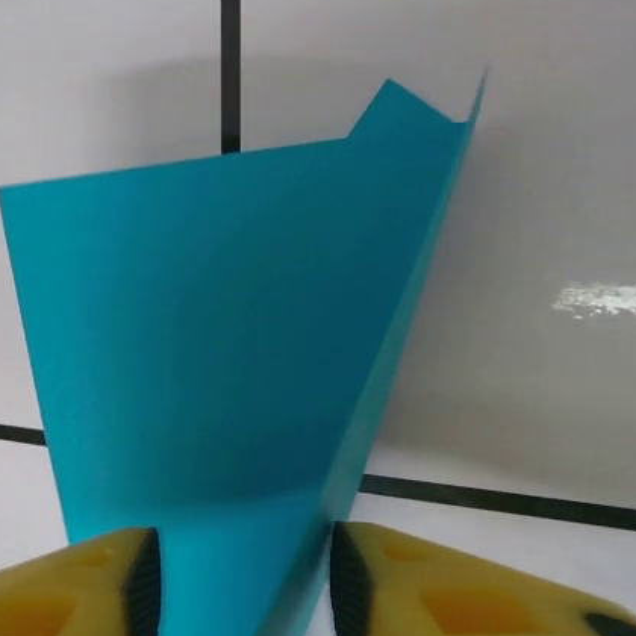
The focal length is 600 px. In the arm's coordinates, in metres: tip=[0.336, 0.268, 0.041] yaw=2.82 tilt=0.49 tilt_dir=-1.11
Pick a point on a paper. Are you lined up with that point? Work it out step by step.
Paper: at (220, 330)
Spot straight below the gripper: (263, 531)
Offset right in the picture ≈ -0.006 m
Offset up in the picture ≈ 0.035 m
Picture right, in the arm's axes = (cos(yaw), sin(yaw)) = (cos(2.82), sin(2.82)) = (-0.949, 0.316)
Picture up, in the arm's axes = (-sin(yaw), cos(yaw)) = (-0.316, -0.949)
Move = offset right × picture right + offset up × picture up = -0.006 × (-0.949, 0.316) + 0.035 × (-0.316, -0.949) = (-0.005, -0.035) m
Target = tip + move = (0.336, 0.268) + (-0.005, -0.035) = (0.331, 0.233) m
Distance to move = √((-0.005)² + (-0.035)²) = 0.035 m
Lined up (within 0.02 m)? 0.035 ≥ 0.02, so no
